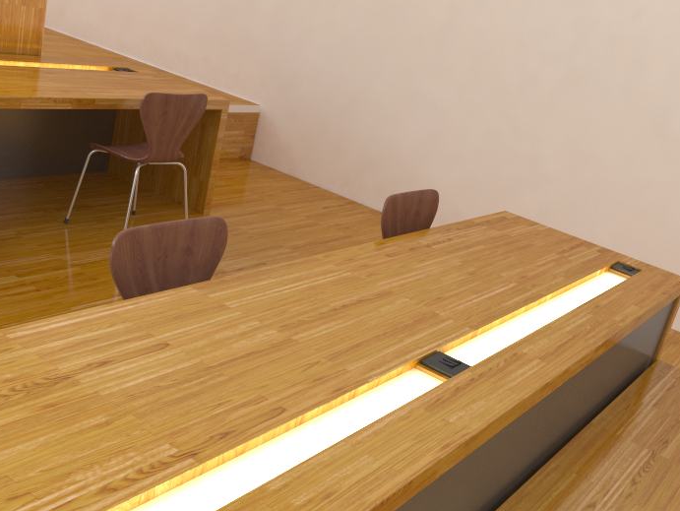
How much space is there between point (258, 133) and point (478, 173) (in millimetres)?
1643

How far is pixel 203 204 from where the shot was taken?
4563 mm

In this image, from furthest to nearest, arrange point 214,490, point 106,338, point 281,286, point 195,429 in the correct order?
point 281,286 → point 106,338 → point 195,429 → point 214,490

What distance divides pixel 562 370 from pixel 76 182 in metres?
3.25

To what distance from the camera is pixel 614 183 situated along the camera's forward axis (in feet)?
15.3

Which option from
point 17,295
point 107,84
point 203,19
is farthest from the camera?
point 203,19

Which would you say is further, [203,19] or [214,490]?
[203,19]

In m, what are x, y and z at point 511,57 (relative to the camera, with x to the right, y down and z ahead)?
(0.95, -1.10, 4.88)

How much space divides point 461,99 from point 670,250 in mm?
1458

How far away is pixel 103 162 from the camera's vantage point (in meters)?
4.87

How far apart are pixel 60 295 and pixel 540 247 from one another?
5.76 feet

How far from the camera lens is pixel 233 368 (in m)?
1.66

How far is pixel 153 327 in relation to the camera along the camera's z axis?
5.75 ft

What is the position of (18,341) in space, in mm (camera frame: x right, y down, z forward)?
(-576, 154, 1575)

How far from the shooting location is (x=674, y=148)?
4.45 metres

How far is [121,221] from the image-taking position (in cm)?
419

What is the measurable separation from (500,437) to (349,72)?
3954mm

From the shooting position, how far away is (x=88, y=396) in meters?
1.45

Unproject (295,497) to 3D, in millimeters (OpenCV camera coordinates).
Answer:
(-67, 365, 1305)

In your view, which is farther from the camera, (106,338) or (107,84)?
(107,84)

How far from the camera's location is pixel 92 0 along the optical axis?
6.63 m

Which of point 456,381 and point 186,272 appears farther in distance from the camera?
point 186,272

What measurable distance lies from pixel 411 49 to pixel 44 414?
4208 mm
